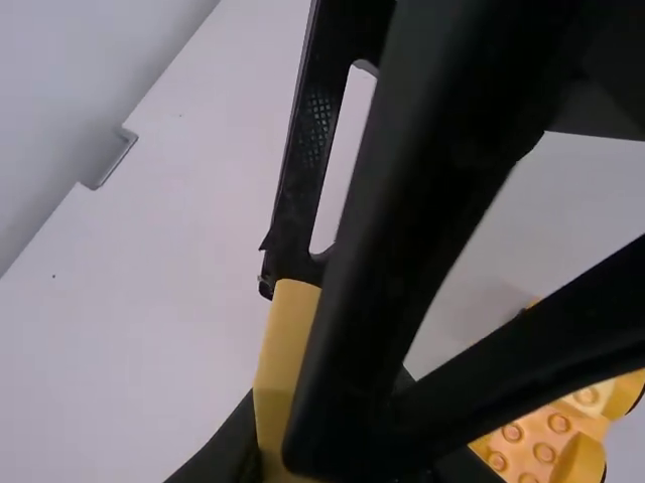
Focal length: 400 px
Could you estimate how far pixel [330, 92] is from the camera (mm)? 84 mm
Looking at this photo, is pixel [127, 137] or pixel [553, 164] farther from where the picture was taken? pixel [127, 137]
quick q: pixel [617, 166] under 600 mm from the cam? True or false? true
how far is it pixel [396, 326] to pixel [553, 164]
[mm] 266 mm
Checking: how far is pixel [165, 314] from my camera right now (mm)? 290 mm
